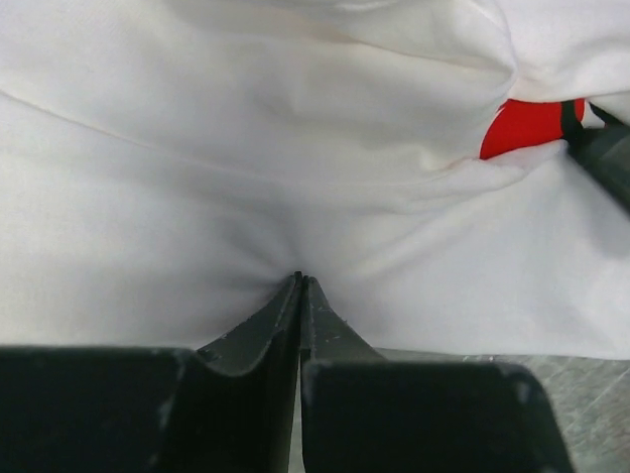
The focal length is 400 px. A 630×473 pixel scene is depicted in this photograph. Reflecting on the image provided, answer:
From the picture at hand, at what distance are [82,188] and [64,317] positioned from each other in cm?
4.2

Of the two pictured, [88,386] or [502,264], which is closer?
[88,386]

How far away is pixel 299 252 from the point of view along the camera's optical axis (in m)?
0.145

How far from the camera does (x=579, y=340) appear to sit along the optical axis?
0.218 metres

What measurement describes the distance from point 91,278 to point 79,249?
0.033ft

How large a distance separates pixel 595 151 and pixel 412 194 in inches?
3.10

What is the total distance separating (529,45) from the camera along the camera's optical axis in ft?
0.442

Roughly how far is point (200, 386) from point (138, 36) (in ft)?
0.339

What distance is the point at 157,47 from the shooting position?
10.8cm

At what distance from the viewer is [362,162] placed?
0.138 metres

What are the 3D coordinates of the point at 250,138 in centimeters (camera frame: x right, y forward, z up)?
(-2.0, 12.4, 3.1)

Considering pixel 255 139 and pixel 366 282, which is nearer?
pixel 255 139

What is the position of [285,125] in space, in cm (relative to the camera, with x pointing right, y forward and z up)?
(-0.9, 12.6, 3.6)

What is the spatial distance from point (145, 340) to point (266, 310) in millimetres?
58

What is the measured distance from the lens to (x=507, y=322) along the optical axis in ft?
0.639

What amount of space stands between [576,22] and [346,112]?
90 millimetres

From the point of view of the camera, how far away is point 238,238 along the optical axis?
0.445 ft

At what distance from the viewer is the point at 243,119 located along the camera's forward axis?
12.1 cm

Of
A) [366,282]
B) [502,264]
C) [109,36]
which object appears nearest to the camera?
[109,36]

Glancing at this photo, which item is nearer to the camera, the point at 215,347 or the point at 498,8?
the point at 215,347

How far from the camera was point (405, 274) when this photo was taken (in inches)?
6.51

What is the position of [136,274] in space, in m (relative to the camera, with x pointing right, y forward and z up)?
(-0.058, 0.127, -0.012)

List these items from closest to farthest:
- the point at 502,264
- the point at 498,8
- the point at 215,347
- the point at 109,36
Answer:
1. the point at 215,347
2. the point at 109,36
3. the point at 498,8
4. the point at 502,264
